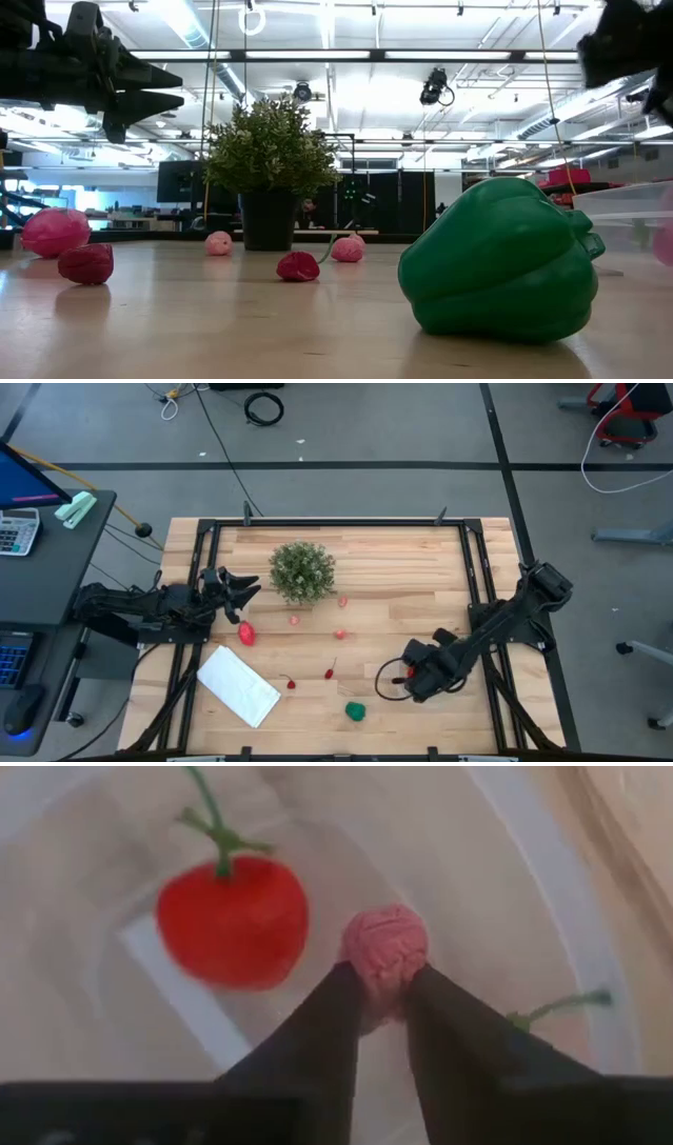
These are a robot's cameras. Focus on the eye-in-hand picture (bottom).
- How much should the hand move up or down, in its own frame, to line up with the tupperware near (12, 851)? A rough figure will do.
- up by 2 centimetres
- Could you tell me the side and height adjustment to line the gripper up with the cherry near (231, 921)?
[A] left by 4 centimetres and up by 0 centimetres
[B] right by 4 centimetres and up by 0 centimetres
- A
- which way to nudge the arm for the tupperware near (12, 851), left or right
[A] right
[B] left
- B
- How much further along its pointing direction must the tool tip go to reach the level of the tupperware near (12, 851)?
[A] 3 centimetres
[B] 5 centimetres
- B
